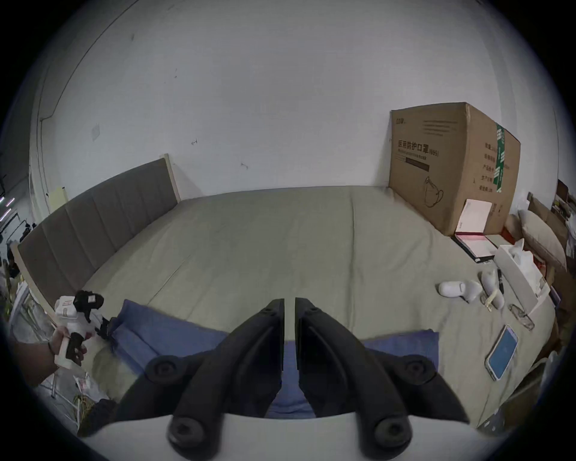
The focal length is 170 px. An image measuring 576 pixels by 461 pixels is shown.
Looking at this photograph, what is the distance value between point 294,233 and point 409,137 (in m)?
0.769

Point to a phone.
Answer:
(502,356)

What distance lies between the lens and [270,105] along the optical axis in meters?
0.809

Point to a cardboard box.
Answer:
(452,168)

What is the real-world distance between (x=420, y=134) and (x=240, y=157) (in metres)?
1.005

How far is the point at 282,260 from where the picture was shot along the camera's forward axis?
1.487 feet

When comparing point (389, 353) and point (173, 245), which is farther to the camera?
point (173, 245)

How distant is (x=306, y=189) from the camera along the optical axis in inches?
38.48

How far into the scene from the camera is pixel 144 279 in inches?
15.81

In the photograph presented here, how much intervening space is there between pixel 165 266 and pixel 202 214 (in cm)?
40.4

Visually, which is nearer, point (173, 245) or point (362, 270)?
point (362, 270)

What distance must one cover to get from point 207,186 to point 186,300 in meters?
0.944

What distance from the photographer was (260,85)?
743 mm

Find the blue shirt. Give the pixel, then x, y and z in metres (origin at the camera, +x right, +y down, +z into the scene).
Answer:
(173,333), at (-0.240, 0.215, 0.263)

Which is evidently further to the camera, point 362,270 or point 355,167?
point 355,167

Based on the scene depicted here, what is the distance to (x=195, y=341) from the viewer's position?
253mm

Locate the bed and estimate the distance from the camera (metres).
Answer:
(281, 242), 0.524 metres

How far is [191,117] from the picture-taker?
0.844m

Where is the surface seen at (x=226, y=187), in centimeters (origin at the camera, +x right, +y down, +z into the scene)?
(-41.9, -29.3, 108.7)

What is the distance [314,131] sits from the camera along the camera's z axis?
34.38 inches

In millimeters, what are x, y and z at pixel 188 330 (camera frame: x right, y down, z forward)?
(-205, 206, 272)
